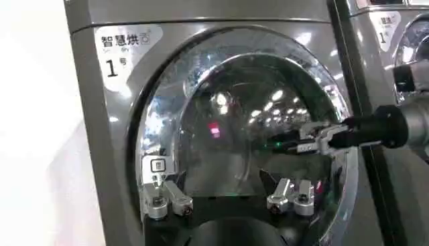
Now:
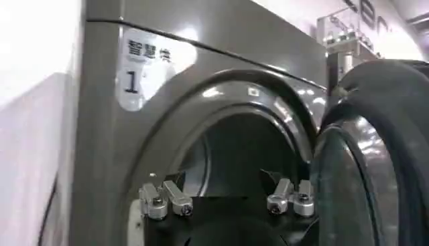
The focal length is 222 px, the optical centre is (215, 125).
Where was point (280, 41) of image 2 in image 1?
out of view
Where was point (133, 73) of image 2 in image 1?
[110, 61]
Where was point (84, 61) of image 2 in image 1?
[77, 64]
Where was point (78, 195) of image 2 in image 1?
[97, 162]
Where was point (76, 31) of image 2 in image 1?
[69, 45]
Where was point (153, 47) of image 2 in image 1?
[122, 36]
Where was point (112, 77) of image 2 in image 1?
[97, 69]
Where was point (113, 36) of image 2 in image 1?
[90, 38]
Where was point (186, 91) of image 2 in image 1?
[159, 63]
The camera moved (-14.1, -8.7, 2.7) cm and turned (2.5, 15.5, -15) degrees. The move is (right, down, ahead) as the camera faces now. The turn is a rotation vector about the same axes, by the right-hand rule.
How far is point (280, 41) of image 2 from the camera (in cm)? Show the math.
Same point in image 1: out of view, so can't triangulate
Depth by eye: about 54.6 cm
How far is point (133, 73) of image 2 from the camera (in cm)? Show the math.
Same point in image 1: (110, 61)
Lens distortion: small
With the camera's turn undone = (110, 61) rotated by (-2.5, -15.5, 15) degrees = (51, 24)
Disparity in x = 51 - 133 = -82 px
Pixels from centre = 51 - 215 = -164 px
Depth = (focal length * move right - pixels from centre * move ahead) / disparity = (222 * (-14.1) - (-164) * 2.7) / (-82) = (-3130.2 - (-442.8)) / (-82) = -2687.4 / (-82) = 32.8 cm
